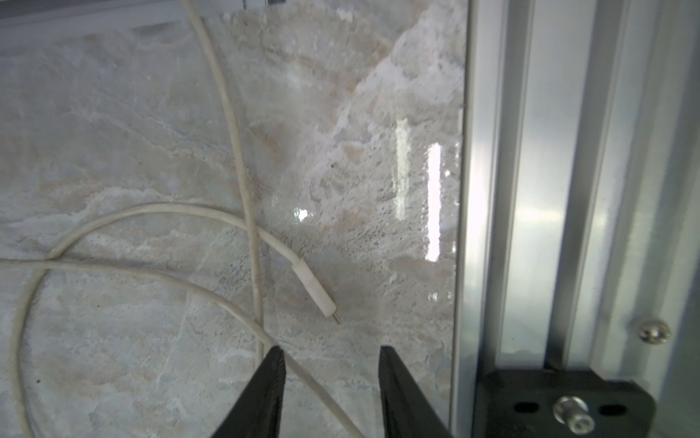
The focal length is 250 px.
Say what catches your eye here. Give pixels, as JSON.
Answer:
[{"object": "white cable plug", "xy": [311, 289]}]

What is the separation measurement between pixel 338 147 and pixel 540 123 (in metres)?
0.081

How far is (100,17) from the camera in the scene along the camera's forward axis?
0.337ft

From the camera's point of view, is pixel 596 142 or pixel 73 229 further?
pixel 73 229

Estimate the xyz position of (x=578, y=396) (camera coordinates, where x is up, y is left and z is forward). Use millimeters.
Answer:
(-73, -109, 109)

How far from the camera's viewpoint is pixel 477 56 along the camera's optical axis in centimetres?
9.3

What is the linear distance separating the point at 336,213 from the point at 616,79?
11.7 centimetres

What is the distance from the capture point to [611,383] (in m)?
0.107

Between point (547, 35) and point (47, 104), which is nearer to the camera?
point (547, 35)

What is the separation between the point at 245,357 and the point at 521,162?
0.525 ft

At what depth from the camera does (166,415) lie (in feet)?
0.495

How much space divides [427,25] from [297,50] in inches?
1.99

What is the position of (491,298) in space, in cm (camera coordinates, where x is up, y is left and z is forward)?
(-3.5, -7.3, 11.4)

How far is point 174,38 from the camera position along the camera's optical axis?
10.2cm

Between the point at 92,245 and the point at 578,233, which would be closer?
the point at 578,233

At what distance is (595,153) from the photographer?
97 millimetres

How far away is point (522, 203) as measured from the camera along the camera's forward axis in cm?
10.3

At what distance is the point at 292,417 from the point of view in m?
0.142
